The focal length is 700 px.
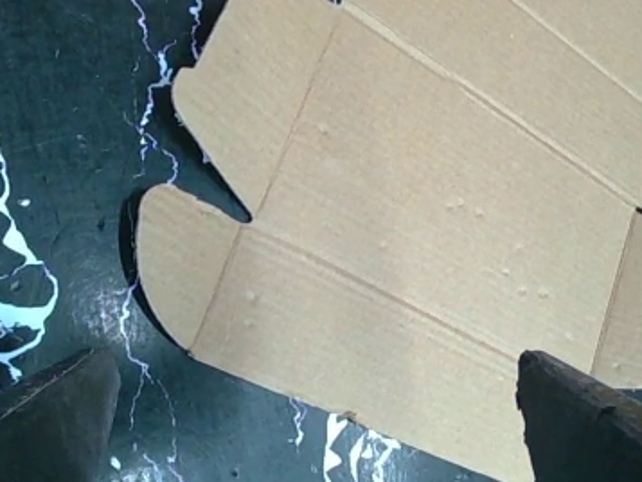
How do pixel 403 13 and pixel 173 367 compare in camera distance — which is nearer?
pixel 173 367

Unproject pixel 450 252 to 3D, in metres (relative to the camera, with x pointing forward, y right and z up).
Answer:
(0.275, 0.051, -0.005)

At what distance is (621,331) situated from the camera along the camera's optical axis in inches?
12.22

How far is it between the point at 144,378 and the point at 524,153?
0.593 ft

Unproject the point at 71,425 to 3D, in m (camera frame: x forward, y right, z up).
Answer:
(0.123, -0.045, -0.033)

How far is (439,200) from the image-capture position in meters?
0.28

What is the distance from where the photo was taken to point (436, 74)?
281 millimetres

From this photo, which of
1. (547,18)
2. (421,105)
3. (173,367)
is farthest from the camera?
(547,18)

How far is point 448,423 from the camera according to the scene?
0.27 meters

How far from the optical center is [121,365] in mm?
216

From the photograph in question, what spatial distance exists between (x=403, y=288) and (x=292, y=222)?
51 millimetres

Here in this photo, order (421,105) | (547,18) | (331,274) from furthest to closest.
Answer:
(547,18)
(421,105)
(331,274)

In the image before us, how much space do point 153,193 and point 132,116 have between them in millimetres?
29

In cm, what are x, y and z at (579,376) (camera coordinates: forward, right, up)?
(12.3, 4.6, -2.4)

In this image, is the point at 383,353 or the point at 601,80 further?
the point at 601,80

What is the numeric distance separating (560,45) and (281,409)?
0.20 meters

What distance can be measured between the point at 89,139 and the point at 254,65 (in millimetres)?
59

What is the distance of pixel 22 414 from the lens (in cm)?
10.4

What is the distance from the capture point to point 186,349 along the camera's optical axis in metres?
0.23

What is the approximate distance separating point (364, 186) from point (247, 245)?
0.169ft

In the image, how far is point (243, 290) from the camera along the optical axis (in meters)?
0.23

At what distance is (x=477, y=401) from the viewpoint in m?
0.28

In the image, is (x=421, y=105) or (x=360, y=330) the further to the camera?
(x=421, y=105)
